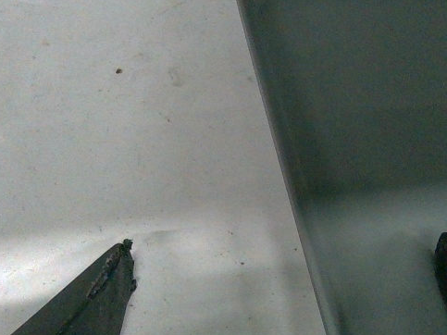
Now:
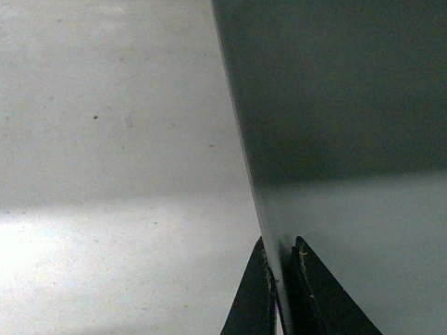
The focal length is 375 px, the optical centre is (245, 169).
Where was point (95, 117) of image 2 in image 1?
[119, 72]
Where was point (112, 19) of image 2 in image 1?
out of view
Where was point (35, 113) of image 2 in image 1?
[20, 68]
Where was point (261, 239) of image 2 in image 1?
on the gripper
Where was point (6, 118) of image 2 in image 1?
out of view
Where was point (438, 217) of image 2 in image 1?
out of view
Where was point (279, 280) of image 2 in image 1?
on the gripper
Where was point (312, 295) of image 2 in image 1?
on the gripper
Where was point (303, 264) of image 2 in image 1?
on the gripper
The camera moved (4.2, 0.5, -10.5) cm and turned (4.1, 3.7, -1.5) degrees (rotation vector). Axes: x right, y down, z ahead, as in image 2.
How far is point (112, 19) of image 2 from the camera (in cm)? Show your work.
Match in image 1: out of view, so can't triangulate
Depth by eye: about 31.9 cm
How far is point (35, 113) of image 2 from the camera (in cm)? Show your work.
Match in image 1: (20, 68)
Lens distortion: small
Without the rotation = (20, 68) rotated by (-4.1, -3.7, 1.5) degrees = (-7, 86)
Disparity in x = -7 - 35 = -42 px
Pixels from centre = -7 - 245 = -252 px
Depth = (focal length * move right - pixels from centre * move ahead) / disparity = (375 * 4.2 - (-252) * (-10.5)) / (-42) = (1575 - 2646) / (-42) = -1071 / (-42) = 25.5 cm
